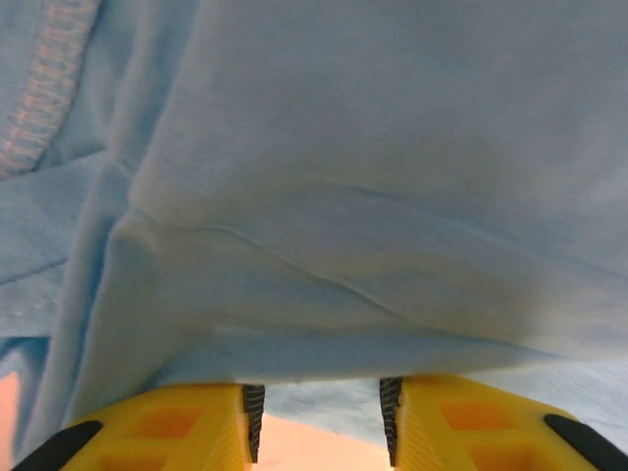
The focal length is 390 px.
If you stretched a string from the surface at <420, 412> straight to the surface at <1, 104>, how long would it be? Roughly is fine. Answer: 4 inches
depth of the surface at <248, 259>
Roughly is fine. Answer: 3 inches
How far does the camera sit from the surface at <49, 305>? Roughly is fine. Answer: 3 inches
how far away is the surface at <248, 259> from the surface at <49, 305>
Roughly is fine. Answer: 2 inches
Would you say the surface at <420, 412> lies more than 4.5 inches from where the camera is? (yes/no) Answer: no
